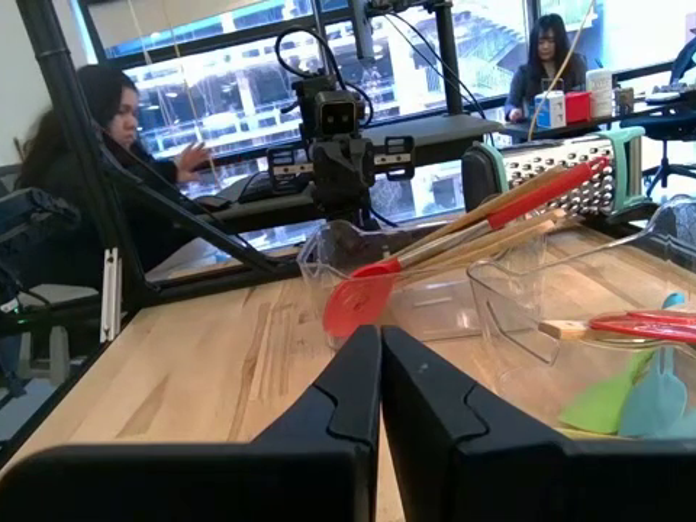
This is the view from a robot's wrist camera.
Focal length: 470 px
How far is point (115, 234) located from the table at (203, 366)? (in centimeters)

32.7 cm

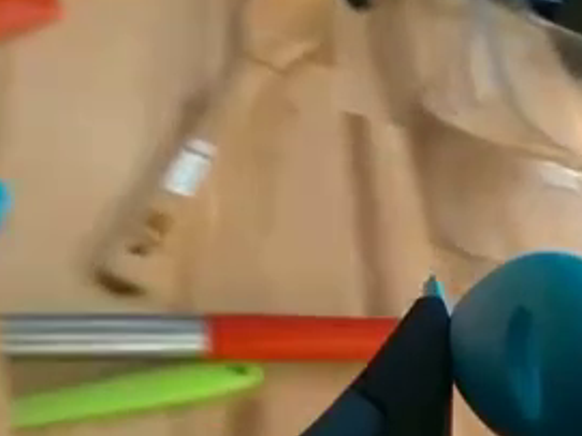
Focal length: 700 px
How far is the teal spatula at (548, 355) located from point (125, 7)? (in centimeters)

43.1 cm

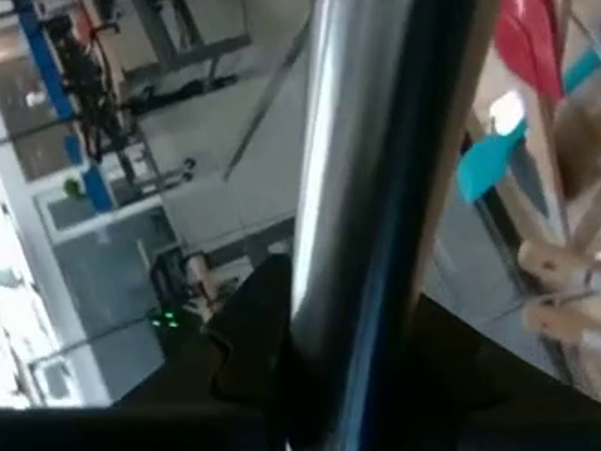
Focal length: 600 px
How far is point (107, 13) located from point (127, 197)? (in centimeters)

111.2 cm

